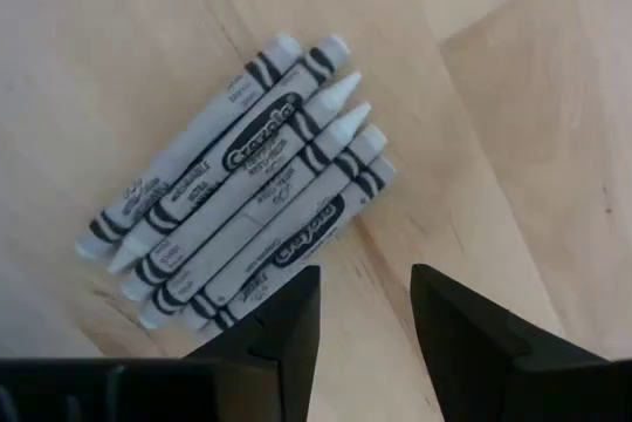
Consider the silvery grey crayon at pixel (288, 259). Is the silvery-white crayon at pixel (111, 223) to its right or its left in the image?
left
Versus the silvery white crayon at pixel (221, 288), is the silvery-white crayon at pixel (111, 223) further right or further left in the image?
left
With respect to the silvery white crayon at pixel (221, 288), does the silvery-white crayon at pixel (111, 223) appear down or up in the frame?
up
